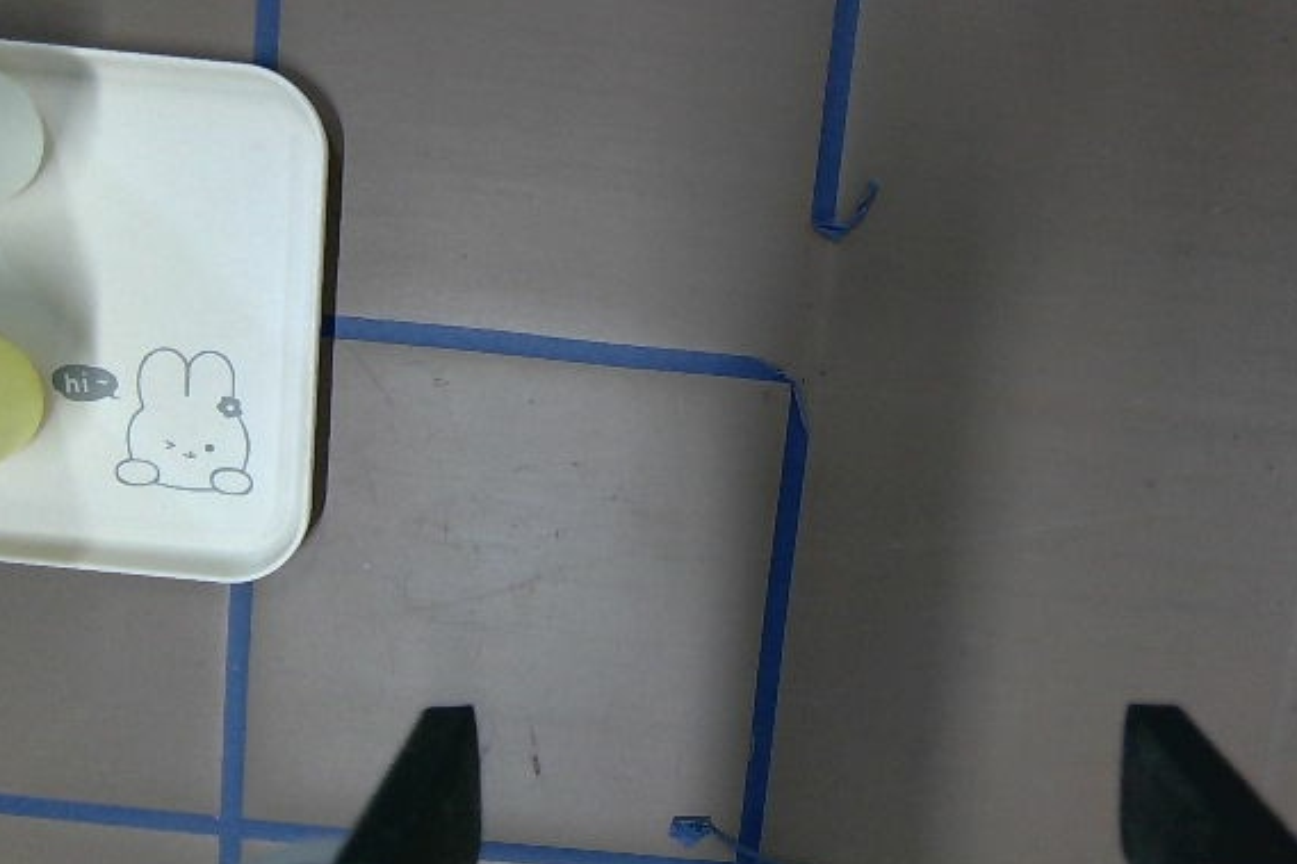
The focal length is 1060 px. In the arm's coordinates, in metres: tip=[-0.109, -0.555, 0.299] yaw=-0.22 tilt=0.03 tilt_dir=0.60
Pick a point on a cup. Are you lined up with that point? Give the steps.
Cup: at (17, 377)
Going straight down, the gripper lands at: (747, 414)
Error right in the picture ≈ -0.305 m
Error up in the picture ≈ 0.026 m
Picture right, in the arm's axes = (cos(yaw), sin(yaw)) = (cos(-0.22), sin(-0.22)) = (0.976, -0.218)
Picture up, in the arm's axes = (-sin(yaw), cos(yaw)) = (0.218, 0.976)
Move = error right × picture right + error up × picture up = -0.305 × (0.976, -0.218) + 0.026 × (0.218, 0.976) = (-0.292, 0.092) m
Target = tip + move = (-0.109, -0.555) + (-0.292, 0.092) = (-0.401, -0.463) m
Length of the move = √((-0.292)² + 0.092²) = 0.306 m
Lined up (within 0.02 m)? 0.306 ≥ 0.02, so no
